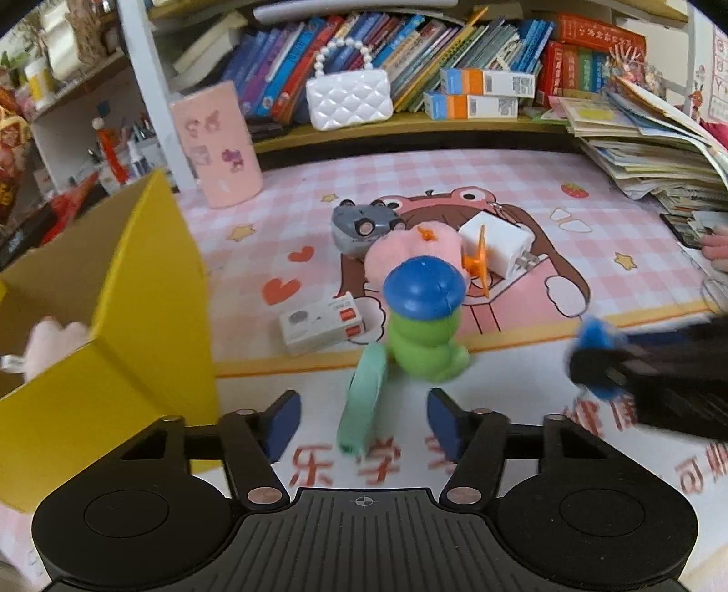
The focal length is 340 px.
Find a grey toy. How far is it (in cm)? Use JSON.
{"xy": [357, 227], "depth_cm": 24.6}
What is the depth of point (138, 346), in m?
0.123
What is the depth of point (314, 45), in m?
0.407
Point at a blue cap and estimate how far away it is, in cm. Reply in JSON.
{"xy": [426, 288], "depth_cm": 15.8}
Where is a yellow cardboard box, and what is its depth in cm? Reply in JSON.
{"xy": [125, 272], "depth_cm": 13.0}
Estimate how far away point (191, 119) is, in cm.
31.5
